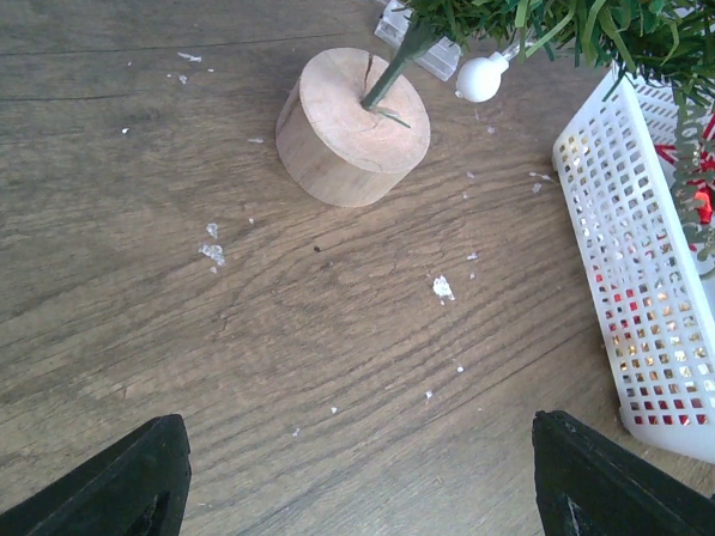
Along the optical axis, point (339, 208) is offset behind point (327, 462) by 60 millimetres.
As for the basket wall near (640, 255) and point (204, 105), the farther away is the basket wall near (640, 255).
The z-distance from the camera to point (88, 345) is 231 millimetres.
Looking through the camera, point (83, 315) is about 234 millimetres away.
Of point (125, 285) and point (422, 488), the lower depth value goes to point (125, 285).
